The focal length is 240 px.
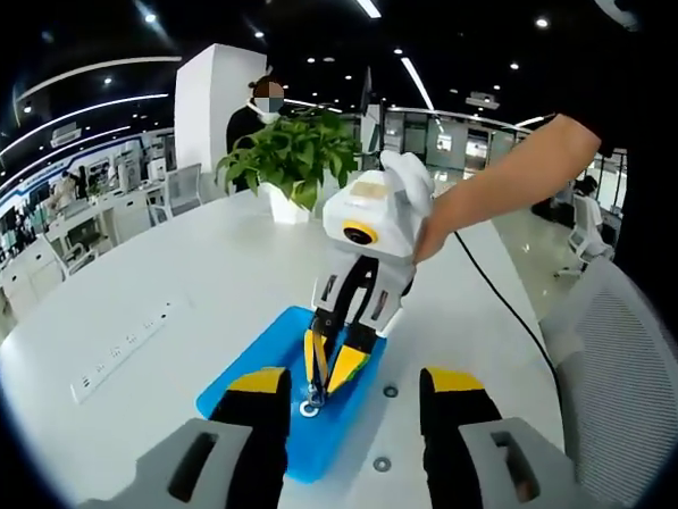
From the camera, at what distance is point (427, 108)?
4736mm

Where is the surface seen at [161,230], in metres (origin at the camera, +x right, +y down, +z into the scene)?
(-0.654, -0.094, 0.704)

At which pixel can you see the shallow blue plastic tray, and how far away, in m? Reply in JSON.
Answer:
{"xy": [270, 347], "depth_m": 0.245}

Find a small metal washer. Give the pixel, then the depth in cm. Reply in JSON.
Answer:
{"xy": [311, 410], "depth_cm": 20.2}

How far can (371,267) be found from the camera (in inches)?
9.07

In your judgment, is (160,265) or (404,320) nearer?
(404,320)

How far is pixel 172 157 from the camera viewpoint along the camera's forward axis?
12.443 ft

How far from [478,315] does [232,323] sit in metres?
0.379

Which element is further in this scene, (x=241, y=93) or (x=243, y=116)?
(x=241, y=93)

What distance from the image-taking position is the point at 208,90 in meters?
2.191

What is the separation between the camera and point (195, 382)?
22.1cm

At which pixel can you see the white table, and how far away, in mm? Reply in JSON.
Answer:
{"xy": [191, 274], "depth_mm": 441}

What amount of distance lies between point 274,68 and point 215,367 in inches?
194.57

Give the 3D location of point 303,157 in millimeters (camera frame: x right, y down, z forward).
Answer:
(-81, -217, 503)

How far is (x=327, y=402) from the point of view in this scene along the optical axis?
211 millimetres

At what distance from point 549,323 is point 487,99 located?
579.0 centimetres

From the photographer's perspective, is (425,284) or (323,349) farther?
(425,284)

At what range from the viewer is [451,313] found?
33.5cm

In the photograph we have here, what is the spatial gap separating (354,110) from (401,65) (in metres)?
1.600

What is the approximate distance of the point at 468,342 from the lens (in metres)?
0.277
